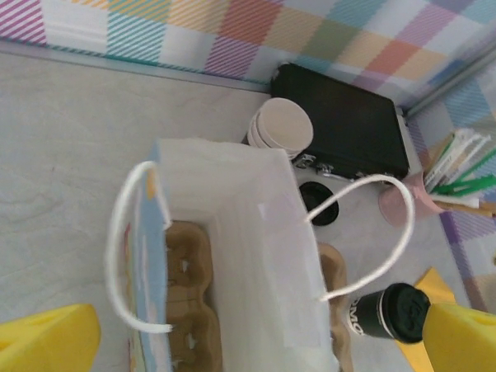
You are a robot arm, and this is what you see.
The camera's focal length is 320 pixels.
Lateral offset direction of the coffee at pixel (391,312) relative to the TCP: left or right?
Right

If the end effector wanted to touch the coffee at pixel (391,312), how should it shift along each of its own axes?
Right 192 mm, down 279 mm, forward 279 mm

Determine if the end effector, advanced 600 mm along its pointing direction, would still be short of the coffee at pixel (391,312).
No

